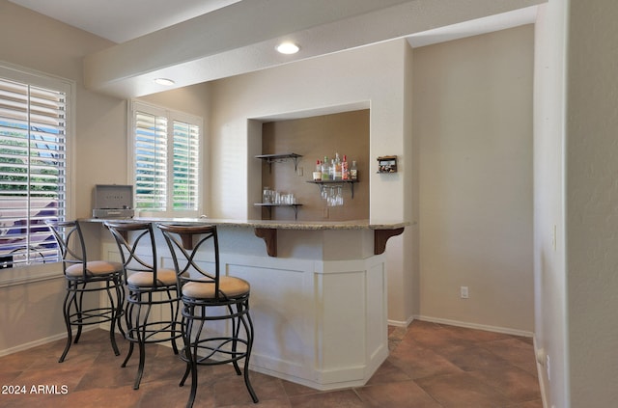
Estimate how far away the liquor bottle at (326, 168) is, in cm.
428.9
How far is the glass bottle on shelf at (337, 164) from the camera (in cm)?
418.0
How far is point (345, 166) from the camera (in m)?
4.121
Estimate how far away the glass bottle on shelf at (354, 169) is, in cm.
412.1
